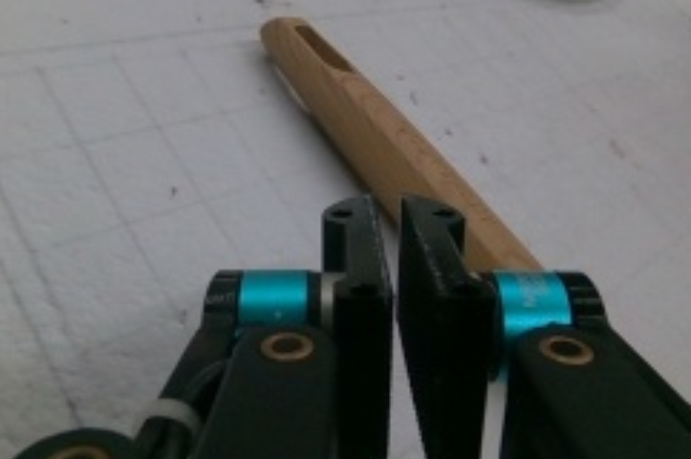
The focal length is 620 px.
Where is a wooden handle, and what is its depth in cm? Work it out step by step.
Location: (371, 136)
Endpoints: (364, 181), (417, 132)
Size in pixels = √((417 − 364)² + (181 − 132)²) = 72 px
Physical size ≈ 1.9 cm
Depth = focal length × physical size ÷ size in pixels = 620 × 1.9 ÷ 72 = 16.4 cm
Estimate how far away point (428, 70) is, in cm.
22.2
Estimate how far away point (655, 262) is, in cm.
21.0
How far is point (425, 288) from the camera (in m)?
0.078
